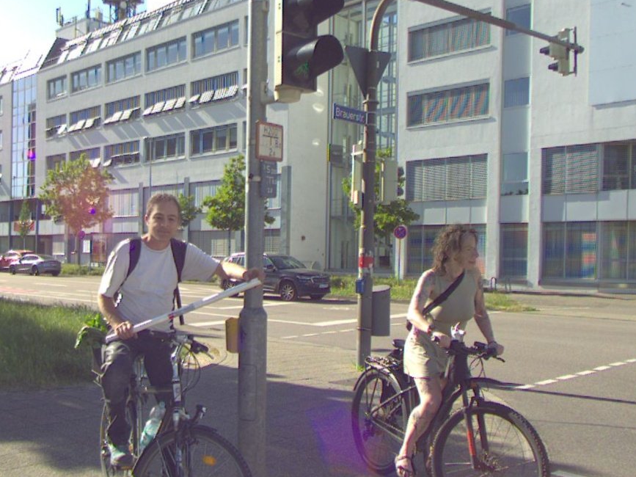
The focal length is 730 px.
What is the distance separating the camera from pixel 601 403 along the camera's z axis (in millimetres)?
8506

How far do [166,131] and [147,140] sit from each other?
8.88 ft

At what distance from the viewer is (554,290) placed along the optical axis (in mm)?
35243

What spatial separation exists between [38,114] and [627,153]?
1948 inches

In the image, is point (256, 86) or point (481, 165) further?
point (481, 165)

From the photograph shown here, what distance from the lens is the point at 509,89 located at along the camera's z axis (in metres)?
40.3

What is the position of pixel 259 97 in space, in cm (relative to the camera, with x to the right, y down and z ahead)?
(-34, -75, 408)

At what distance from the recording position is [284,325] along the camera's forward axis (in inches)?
680

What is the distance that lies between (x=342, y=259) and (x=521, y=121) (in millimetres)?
17036

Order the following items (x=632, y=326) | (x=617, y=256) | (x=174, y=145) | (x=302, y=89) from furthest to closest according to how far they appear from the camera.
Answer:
(x=174, y=145) > (x=617, y=256) > (x=632, y=326) > (x=302, y=89)

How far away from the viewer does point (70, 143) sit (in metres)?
63.4

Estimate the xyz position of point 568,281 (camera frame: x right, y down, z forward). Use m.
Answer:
(11.39, 2.01, 37.89)

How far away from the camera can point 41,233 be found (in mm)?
71502

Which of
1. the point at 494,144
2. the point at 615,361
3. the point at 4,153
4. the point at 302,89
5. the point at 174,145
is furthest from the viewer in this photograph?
the point at 4,153

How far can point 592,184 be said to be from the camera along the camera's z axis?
3756 cm

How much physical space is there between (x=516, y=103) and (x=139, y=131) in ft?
97.5

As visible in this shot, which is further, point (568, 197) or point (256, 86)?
point (568, 197)

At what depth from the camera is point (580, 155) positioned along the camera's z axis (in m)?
38.1

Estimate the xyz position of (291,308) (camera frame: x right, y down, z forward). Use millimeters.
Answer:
(-864, 2031, 22189)

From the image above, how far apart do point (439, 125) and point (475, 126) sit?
2.03 meters

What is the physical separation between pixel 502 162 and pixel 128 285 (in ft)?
123

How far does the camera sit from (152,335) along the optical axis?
3.93 m

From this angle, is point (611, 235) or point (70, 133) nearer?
point (611, 235)
